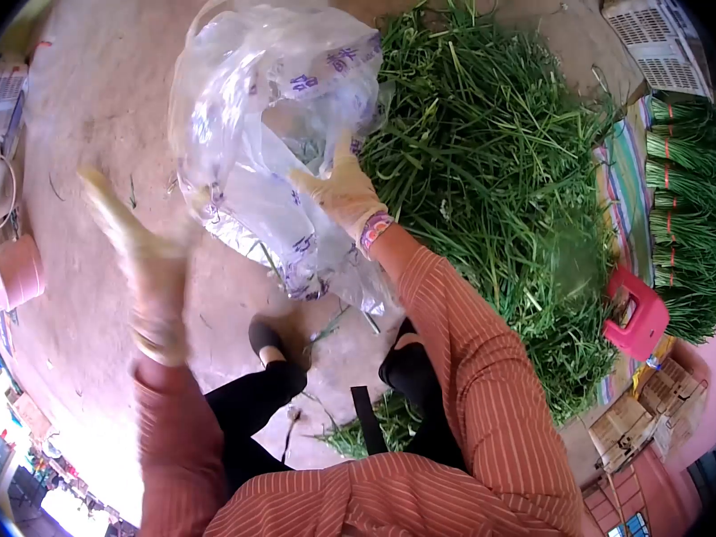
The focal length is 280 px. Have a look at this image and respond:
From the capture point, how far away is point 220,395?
1.475 ft

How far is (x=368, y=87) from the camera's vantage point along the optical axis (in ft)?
1.054

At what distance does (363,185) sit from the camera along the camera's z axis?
1.056 ft

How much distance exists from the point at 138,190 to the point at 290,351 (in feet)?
2.068

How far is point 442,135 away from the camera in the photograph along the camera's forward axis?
47.4 centimetres

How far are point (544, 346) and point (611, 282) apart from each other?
32.5 cm

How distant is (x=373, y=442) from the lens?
35.1cm

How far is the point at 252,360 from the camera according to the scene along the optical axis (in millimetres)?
746

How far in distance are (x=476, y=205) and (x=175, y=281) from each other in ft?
1.853

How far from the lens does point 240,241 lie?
55.0cm

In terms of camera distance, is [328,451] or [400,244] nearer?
[400,244]

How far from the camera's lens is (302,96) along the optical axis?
33.5cm

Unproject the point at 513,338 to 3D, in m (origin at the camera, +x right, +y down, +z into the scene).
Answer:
(0.167, 0.074, 0.254)

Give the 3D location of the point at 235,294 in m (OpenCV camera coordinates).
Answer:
(-0.324, 0.069, 0.673)

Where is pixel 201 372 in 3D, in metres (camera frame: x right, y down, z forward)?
(-0.528, 0.352, 0.769)

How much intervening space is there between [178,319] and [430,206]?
0.521 m

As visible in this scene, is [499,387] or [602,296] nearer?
[499,387]

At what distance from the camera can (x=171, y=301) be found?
182 millimetres

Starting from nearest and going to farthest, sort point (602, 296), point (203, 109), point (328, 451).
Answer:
point (203, 109) → point (602, 296) → point (328, 451)

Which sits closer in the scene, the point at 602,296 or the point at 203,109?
the point at 203,109

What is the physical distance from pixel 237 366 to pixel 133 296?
2.230 ft

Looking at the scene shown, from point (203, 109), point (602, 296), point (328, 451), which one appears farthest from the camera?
point (328, 451)

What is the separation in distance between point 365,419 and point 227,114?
421 mm
